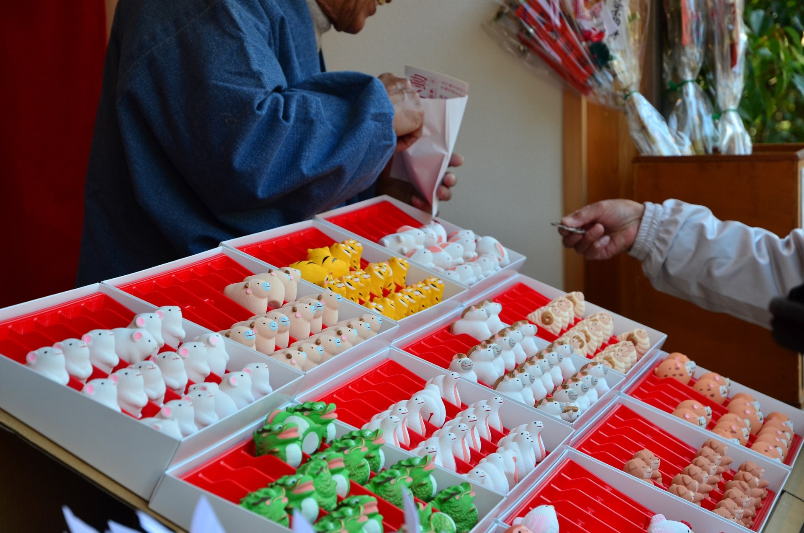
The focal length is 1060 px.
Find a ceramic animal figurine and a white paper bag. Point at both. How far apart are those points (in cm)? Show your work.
Ceramic animal figurine: pixel (268, 504), depth ~ 89.9 cm
White paper bag: pixel (434, 131), depth ~ 155.5 cm
Offset in the image plane ~ 43.2 cm
Depth offset = 155.5 - 89.9 = 65.6 cm
Total distance = sqrt(offset in the image plane**2 + depth offset**2) = sqrt(43.2**2 + 65.6**2) = 78.5 cm
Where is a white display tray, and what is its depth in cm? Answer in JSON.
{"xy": [301, 292], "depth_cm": 126.2}
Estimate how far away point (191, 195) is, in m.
1.34
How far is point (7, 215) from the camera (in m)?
2.08
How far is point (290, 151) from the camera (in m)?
1.28
